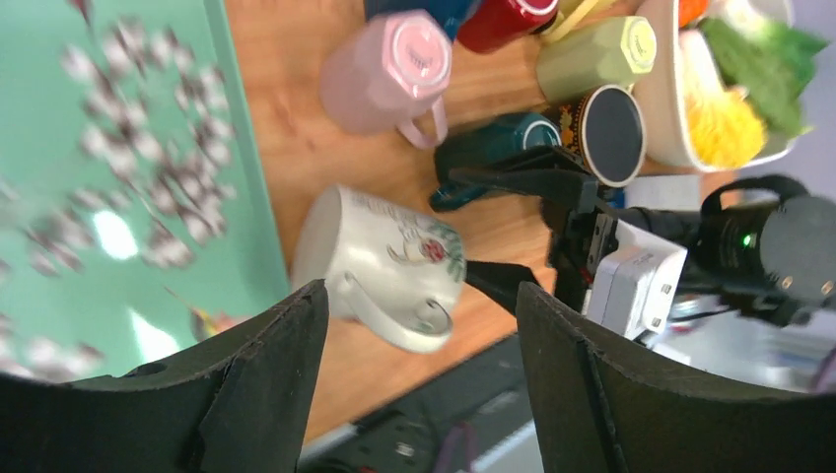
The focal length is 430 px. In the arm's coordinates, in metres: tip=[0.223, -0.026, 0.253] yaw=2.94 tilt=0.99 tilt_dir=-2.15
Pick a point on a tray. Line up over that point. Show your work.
Tray: pixel (143, 261)
Spot straight below the gripper: (279, 259)
Gap right in the picture ≈ -0.097 m
Gap up in the picture ≈ 0.000 m
Picture right, in the arm's axes = (cos(yaw), sin(yaw)) = (cos(2.94), sin(2.94)) = (-0.980, 0.200)
Picture up, in the arm's axes = (-sin(yaw), cos(yaw)) = (-0.200, -0.980)
Move = gap right × picture right + gap up × picture up = -0.097 × (-0.980, 0.200) + 0.000 × (-0.200, -0.980) = (0.095, -0.019) m
New position = tip + move = (0.223, -0.026) + (0.095, -0.019) = (0.318, -0.045) m
Distance to move = √(0.095² + (-0.019)²) = 0.097 m
Lined up before moving (within 0.02 m)? 0.097 ≥ 0.02, so no
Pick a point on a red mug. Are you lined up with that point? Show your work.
Red mug: pixel (486, 27)
Spot straight below the gripper: (279, 259)
Gap right in the picture ≈ 0.188 m
Gap up in the picture ≈ 0.231 m
Picture right, in the arm's axes = (cos(yaw), sin(yaw)) = (cos(2.94), sin(2.94)) = (-0.980, 0.200)
Picture up, in the arm's axes = (-sin(yaw), cos(yaw)) = (-0.200, -0.980)
Move = gap right × picture right + gap up × picture up = 0.188 × (-0.980, 0.200) + 0.231 × (-0.200, -0.980) = (-0.230, -0.189) m
New position = tip + move = (0.223, -0.026) + (-0.230, -0.189) = (-0.007, -0.215) m
Distance to move = √((-0.230)² + (-0.189)²) = 0.298 m
Lined up (within 0.02 m)? 0.298 ≥ 0.02, so no
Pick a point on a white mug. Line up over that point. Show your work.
White mug: pixel (384, 253)
Spot straight below the gripper: (279, 259)
Gap right in the picture ≈ 0.055 m
Gap up in the picture ≈ 0.008 m
Picture right, in the arm's axes = (cos(yaw), sin(yaw)) = (cos(2.94), sin(2.94)) = (-0.980, 0.200)
Picture up, in the arm's axes = (-sin(yaw), cos(yaw)) = (-0.200, -0.980)
Move = gap right × picture right + gap up × picture up = 0.055 × (-0.980, 0.200) + 0.008 × (-0.200, -0.980) = (-0.055, 0.003) m
New position = tip + move = (0.223, -0.026) + (-0.055, 0.003) = (0.168, -0.023) m
Distance to move = √((-0.055)² + 0.003²) = 0.055 m
Lined up before moving (within 0.02 m)? 0.055 ≥ 0.02, so no
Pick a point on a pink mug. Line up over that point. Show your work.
Pink mug: pixel (384, 78)
Spot straight below the gripper: (279, 259)
Gap right in the picture ≈ 0.052 m
Gap up in the picture ≈ 0.132 m
Picture right, in the arm's axes = (cos(yaw), sin(yaw)) = (cos(2.94), sin(2.94)) = (-0.980, 0.200)
Picture up, in the arm's axes = (-sin(yaw), cos(yaw)) = (-0.200, -0.980)
Move = gap right × picture right + gap up × picture up = 0.052 × (-0.980, 0.200) + 0.132 × (-0.200, -0.980) = (-0.077, -0.119) m
New position = tip + move = (0.223, -0.026) + (-0.077, -0.119) = (0.146, -0.145) m
Distance to move = √((-0.077)² + (-0.119)²) = 0.142 m
Lined up before moving (within 0.02 m)? 0.142 ≥ 0.02, so no
